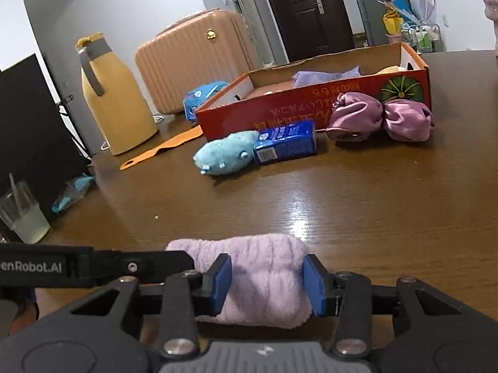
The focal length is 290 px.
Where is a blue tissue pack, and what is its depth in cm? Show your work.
Pixel: (285, 143)
Endpoints: (253, 149), (316, 136)
Span in pixels = sqrt((316 - 253)**2 + (149 - 136)**2) = 64 px
Real span ~ 7.4 cm
Distance from the camera = focal length * real span / span in pixels = 290 * 7.4 / 64 = 33.5 cm
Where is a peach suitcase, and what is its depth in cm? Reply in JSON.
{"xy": [194, 45], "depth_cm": 64.4}
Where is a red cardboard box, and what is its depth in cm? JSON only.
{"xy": [304, 104], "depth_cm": 35.3}
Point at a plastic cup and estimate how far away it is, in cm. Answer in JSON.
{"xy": [23, 212], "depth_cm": 36.3}
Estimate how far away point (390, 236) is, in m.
0.20
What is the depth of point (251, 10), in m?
3.60
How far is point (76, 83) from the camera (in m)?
3.31
